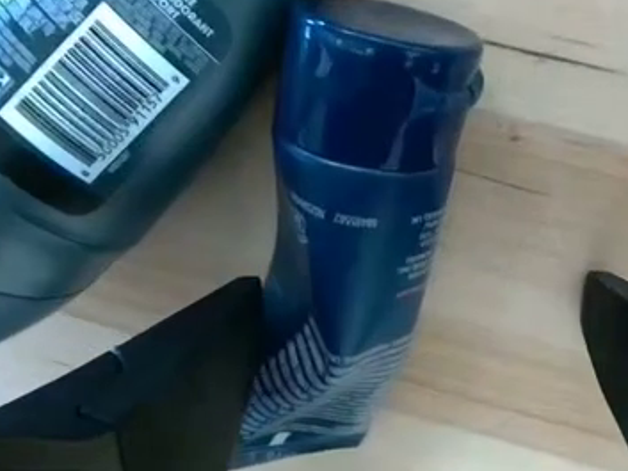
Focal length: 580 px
Can you measure the dark blue tube seen at <354, 230> to point <244, 153> (meters)?
Answer:
Somewhere around 0.043 m.
Judging from the image, how far is point <463, 269> from the dark grey oval bottle seen at <63, 103> (meters)?
Answer:
0.074 m or so.
How long would a straight line from point <322, 125> to point <554, 91> be (meters)?
Answer:
Approximately 0.041 m.
Need depth of the dark grey oval bottle seen at <63, 103> from the camera. Give it in meters.
Answer:
About 0.085 m.
Range to point <554, 91> (meters)?
Answer:
It's roughly 0.091 m from the lens.
